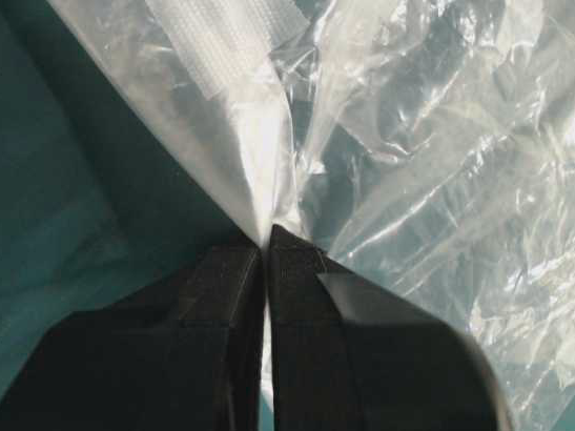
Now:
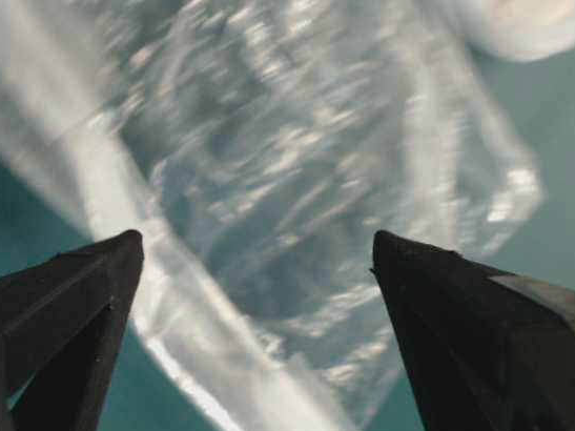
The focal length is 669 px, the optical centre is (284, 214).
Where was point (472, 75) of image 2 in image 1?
out of view
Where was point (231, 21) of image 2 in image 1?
out of view
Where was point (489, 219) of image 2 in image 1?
out of view
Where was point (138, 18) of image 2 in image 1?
out of view
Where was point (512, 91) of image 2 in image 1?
out of view
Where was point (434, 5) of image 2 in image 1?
out of view
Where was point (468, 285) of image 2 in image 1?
on the gripper
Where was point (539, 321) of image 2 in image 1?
on the gripper
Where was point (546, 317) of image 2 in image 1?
on the gripper
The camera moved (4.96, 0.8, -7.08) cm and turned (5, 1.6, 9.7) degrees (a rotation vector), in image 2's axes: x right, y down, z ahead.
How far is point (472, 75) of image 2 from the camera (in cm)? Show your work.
Same point in image 1: out of view, so can't triangulate
Estimated depth ≈ 38.2 cm
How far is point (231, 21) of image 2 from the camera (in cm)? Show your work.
Same point in image 1: out of view, so can't triangulate
Estimated depth ≈ 28.8 cm
